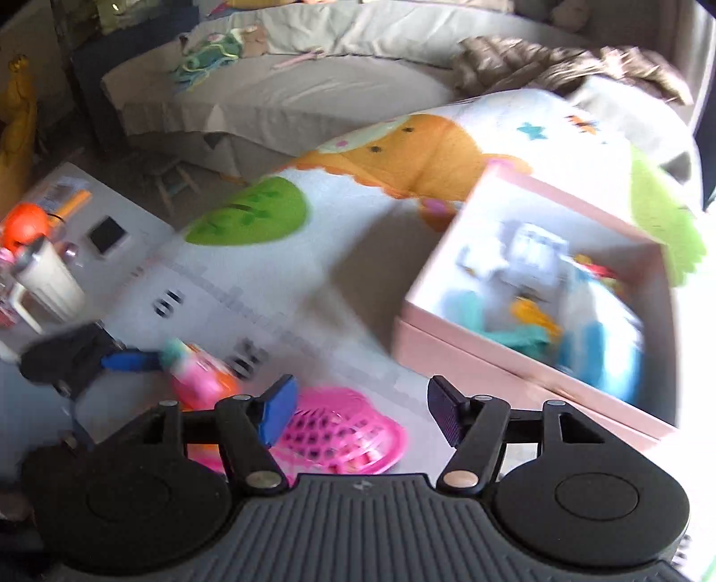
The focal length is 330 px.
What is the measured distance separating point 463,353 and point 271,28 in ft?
5.87

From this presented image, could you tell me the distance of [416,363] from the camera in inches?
8.67

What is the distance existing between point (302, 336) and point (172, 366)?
0.333 ft

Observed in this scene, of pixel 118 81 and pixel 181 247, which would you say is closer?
pixel 181 247

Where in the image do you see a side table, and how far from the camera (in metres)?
[98,273], 0.458 metres

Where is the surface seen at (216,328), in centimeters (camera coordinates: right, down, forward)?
(-11.8, 2.1, 25.2)

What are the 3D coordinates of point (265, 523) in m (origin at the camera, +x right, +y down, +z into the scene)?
(-0.016, 0.036, 0.044)

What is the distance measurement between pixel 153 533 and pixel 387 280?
259mm

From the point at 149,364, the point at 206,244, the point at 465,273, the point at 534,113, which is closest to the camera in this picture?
the point at 149,364

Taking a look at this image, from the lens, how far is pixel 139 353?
20.1 centimetres

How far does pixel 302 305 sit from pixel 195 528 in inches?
9.15

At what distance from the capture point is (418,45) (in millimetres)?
974

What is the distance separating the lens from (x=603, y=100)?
0.39 metres

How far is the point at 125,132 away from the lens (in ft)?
4.69

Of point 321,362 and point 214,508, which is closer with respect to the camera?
point 214,508

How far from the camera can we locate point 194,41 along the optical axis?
4.467ft

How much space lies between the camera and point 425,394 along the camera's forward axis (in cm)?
22.1

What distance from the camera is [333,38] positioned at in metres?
1.12
